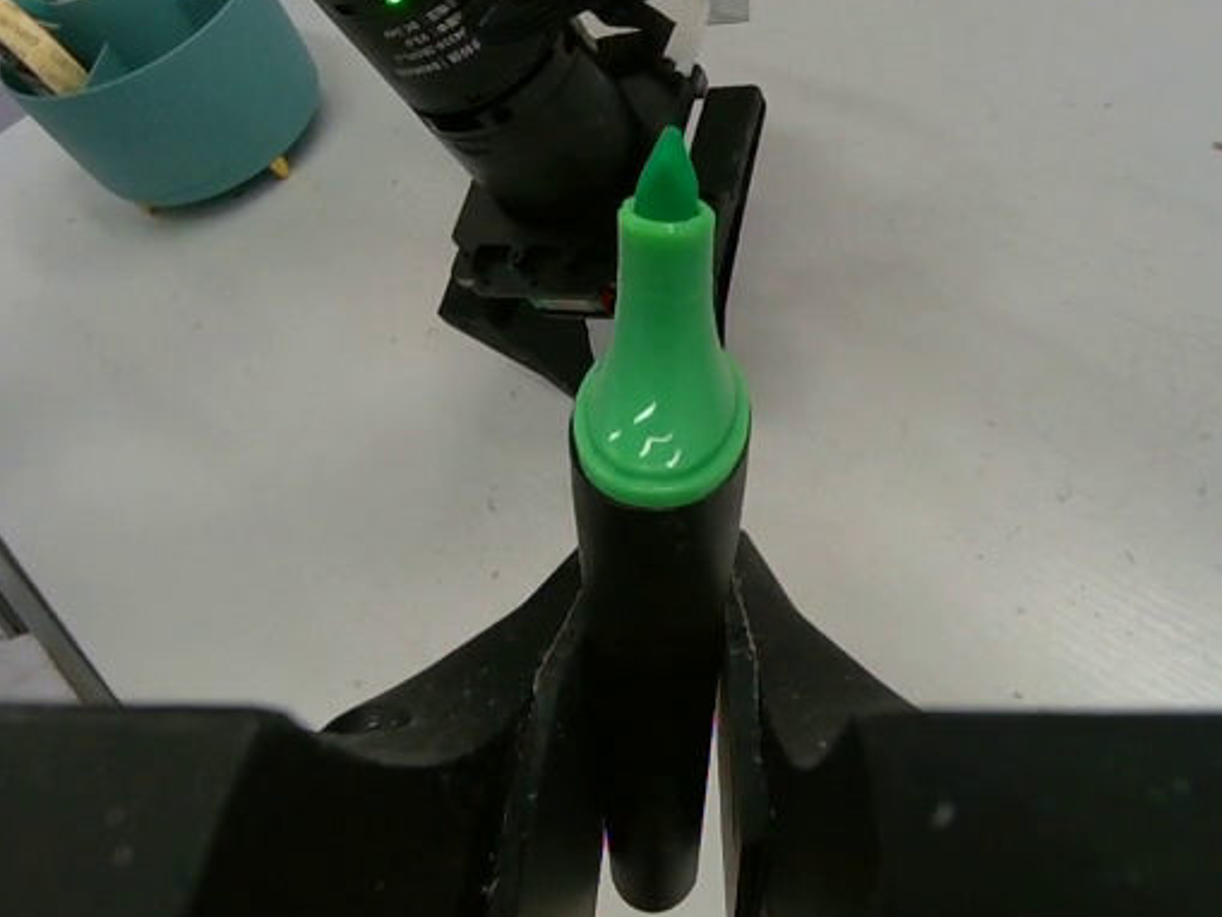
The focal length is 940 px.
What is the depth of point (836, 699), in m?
0.081
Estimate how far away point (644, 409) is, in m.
0.083
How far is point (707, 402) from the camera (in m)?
0.084
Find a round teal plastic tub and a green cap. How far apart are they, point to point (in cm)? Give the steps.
Round teal plastic tub: pixel (200, 94), depth ≈ 49.3 cm
Green cap: pixel (659, 418), depth ≈ 8.3 cm
Difference across the image ≈ 32.3 cm
Depth difference = 49.3 − 8.3 = 41.0 cm
Distance = √(difference across the image² + depth difference²) = √(32.3² + 41.0²) = 52.2 cm
